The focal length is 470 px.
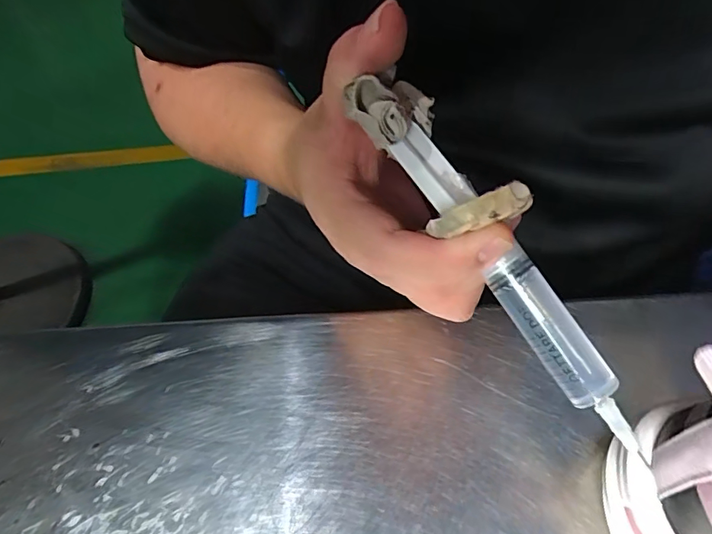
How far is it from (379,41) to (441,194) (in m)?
0.054

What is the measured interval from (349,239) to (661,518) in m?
0.138

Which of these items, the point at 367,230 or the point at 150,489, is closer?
the point at 367,230

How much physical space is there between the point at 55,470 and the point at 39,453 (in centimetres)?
1.2

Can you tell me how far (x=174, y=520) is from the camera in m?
0.190

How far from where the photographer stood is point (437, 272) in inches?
6.00

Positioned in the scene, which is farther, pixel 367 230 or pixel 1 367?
pixel 1 367

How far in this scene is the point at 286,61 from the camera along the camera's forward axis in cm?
26.0

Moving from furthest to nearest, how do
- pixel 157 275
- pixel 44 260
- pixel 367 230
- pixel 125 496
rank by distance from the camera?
pixel 157 275 > pixel 44 260 > pixel 125 496 > pixel 367 230

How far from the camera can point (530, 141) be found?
0.263m

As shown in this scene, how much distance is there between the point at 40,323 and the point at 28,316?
0.078ft

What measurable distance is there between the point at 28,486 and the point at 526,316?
212 millimetres

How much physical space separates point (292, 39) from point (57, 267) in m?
1.045

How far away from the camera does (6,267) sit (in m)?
0.971

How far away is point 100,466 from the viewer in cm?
20.3

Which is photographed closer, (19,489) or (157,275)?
(19,489)

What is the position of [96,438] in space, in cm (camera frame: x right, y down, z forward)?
(-11.3, 7.5, 20.9)

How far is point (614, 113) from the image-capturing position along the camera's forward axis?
0.784 ft

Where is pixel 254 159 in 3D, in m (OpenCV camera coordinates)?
(-0.058, -0.062, 0.279)

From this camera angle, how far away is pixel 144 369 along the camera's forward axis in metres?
0.229

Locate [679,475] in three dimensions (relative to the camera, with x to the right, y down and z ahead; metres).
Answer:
(0.095, 0.061, 0.135)

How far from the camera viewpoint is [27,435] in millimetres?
211

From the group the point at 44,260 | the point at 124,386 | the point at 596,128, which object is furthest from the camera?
the point at 44,260
